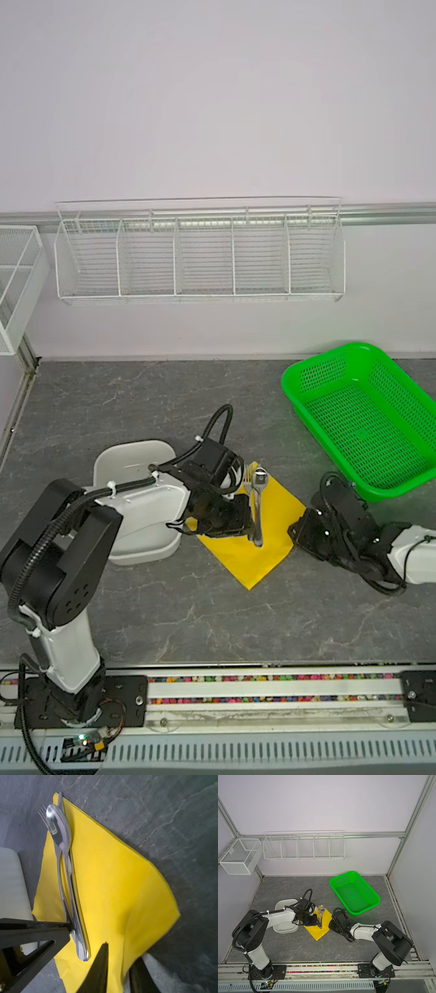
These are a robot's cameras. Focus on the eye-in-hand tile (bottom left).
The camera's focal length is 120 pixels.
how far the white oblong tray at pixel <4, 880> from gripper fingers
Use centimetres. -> around 25.9 cm
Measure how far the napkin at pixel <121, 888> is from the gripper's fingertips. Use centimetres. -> around 4.5 cm
